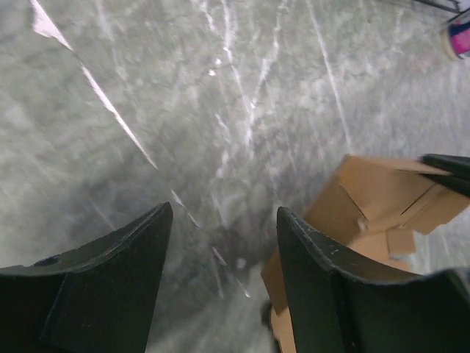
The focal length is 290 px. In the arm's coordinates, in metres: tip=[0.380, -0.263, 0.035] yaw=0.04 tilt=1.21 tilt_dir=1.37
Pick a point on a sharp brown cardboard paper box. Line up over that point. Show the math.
Sharp brown cardboard paper box: pixel (376, 200)
Where the gripper would land: (205, 216)
Gap right in the image: about 0.053 m
Gap up in the image: about 0.004 m
Image right, in the arm's axes = (cos(yaw), sin(yaw)) = (cos(0.04), sin(0.04)) = (0.999, 0.040)
Image up, in the arm's axes = (-sin(yaw), cos(yaw)) = (-0.040, 0.999)
Move = gap right * image right + gap up * image up = 0.053 * (0.999, 0.040) + 0.004 * (-0.040, 0.999) = (0.053, 0.006) m
Goal = tip + move = (0.380, -0.263) + (0.053, 0.006) = (0.433, -0.257) m
Length of the move = sqrt(0.053^2 + 0.006^2) = 0.053 m
Lined up already (within 0.02 m)? 0.053 >= 0.02, so no
